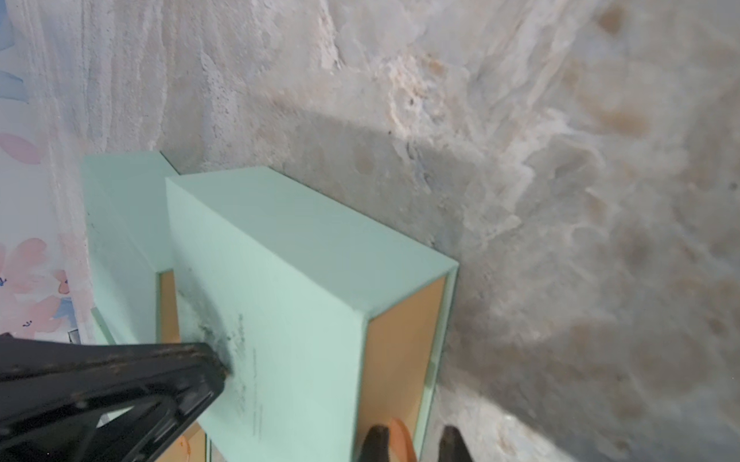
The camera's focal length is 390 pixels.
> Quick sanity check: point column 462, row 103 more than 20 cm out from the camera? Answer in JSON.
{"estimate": false}
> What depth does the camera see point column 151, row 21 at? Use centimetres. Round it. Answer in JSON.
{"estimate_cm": 21}
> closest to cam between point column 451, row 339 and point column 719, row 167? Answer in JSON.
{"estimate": "point column 719, row 167"}
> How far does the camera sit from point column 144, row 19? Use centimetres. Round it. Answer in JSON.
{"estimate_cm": 21}
